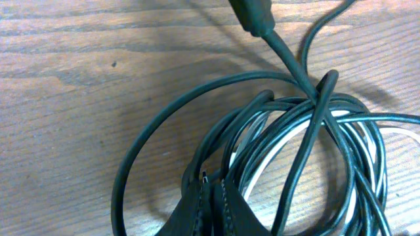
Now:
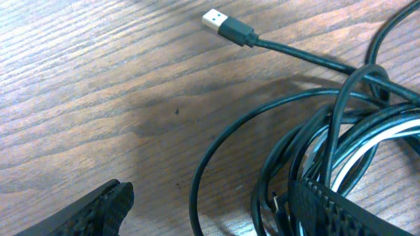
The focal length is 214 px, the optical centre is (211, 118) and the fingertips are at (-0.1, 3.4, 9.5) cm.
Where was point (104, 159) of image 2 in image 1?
[11, 101]
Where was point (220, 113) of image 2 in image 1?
[161, 76]
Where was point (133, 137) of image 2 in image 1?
[55, 82]
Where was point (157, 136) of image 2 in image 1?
[86, 87]
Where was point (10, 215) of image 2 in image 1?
out of view
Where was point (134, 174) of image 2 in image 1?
[50, 124]
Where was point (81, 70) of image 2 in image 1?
out of view
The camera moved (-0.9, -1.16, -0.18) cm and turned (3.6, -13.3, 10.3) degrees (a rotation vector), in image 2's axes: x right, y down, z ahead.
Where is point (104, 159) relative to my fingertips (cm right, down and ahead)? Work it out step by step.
Same point in image 1: (11, 101)
Lens distortion: small
Corrected for the turn = (11, 101) rotated by (-3.6, 13.3, -10.3) degrees = (89, 142)
Shift in y = 142 - 159 = -17 px
Pixels from centre = 142 - 118 = 24 px
Depth = (focal length * move down - pixels from centre * move ahead) / shift = (214 * (-1.16) - 24 * (-0.18)) / (-17) = (-248.24 - (-4.32)) / (-17) = -243.92 / (-17) = 14.3 cm
Right of the camera = (x - centre x) * depth / focal length = (104 - 211) * 14.3 / 214 = -7.2 cm
Down from the camera = (y - centre y) * depth / focal length = (159 - 118) * 14.3 / 214 = 2.7 cm
Offset = (right, down, depth) - fingertips = (-7.2, 2.7, 14.3) - (-0.1, 3.4, 9.5) = (-7.1, -0.7, 4.8) cm
Between the fingers? no
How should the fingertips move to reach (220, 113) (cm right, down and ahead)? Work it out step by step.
Same point in image 1: (161, 76)
Lens distortion: small
Corrected for the turn = (161, 76) rotated by (-3.6, 13.3, -10.3) degrees = (206, 96)
Shift in y = 96 - 113 = -17 px
Pixels from centre = 96 - 118 = -22 px
Depth = (focal length * move down - pixels from centre * move ahead) / shift = (214 * (-1.16) - (-22) * (-0.18)) / (-17) = (-248.24 - 3.96) / (-17) = -252.2 / (-17) = 14.8 cm
Right of the camera = (x - centre x) * depth / focal length = (220 - 211) * 14.8 / 214 = 0.6 cm
Down from the camera = (y - centre y) * depth / focal length = (113 - 118) * 14.8 / 214 = -0.3 cm
Offset = (right, down, depth) - fingertips = (0.6, -0.3, 14.8) - (-0.1, 3.4, 9.5) = (0.7, -3.7, 5.3) cm
Between the fingers? no
